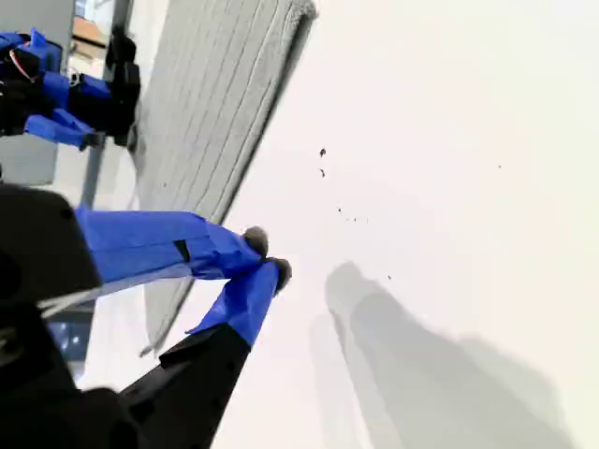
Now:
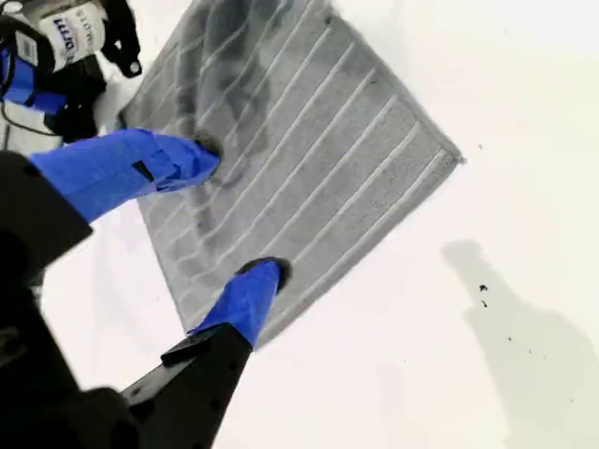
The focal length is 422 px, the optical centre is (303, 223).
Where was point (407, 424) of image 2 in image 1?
[259, 354]
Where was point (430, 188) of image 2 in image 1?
[290, 59]
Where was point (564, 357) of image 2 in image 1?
[387, 206]
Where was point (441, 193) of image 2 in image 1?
[297, 60]
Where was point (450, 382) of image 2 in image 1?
[292, 285]
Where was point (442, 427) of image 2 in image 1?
[283, 350]
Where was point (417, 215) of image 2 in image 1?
[281, 97]
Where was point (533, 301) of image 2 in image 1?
[360, 144]
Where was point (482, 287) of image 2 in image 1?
[322, 151]
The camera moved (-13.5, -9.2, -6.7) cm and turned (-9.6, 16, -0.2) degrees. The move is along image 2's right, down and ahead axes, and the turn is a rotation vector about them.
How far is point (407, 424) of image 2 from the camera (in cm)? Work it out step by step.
In image 1: (259, 354)
Lens distortion: small
With the camera's turn undone = (259, 354) rotated by (9.6, -16, 0.2) degrees = (137, 285)
Parallax in x = 137 - 407 = -270 px
Pixels from centre = 137 - 303 = -166 px
Depth = (focal length · move right - pixels from centre · move ahead) / parallax = (422 · (-13.5) - (-166) · (-6.7)) / (-270) = (-5697 - 1112.2) / (-270) = -6809.2 / (-270) = 25.2 cm
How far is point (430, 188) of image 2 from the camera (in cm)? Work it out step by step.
In image 1: (290, 59)
Lens distortion: small
With the camera's turn undone = (290, 59) rotated by (9.6, -16, 0.2) degrees = (162, -41)
Parallax in x = 162 - 430 = -268 px
Pixels from centre = 162 - 303 = -141 px
Depth = (focal length · move right - pixels from centre · move ahead) / parallax = (422 · (-13.5) - (-141) · (-6.7)) / (-268) = (-5697 - 944.7) / (-268) = -6641.7 / (-268) = 24.8 cm
